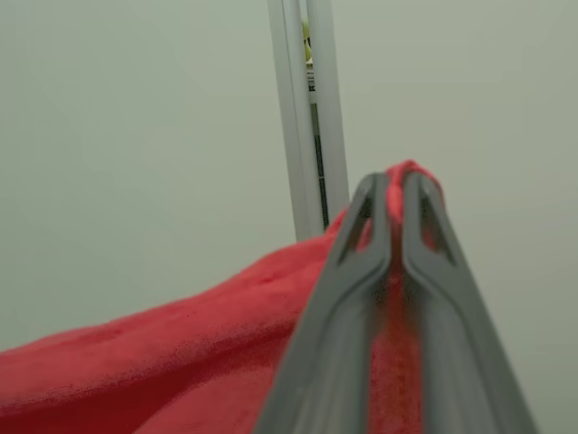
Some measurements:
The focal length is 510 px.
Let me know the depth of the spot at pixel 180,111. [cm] 70.0 cm
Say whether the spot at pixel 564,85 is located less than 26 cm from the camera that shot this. No
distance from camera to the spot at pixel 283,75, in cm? 64.4 cm
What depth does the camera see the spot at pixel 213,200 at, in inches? 28.2 in
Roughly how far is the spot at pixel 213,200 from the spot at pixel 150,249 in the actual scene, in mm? 118 mm
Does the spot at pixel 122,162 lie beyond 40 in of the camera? No
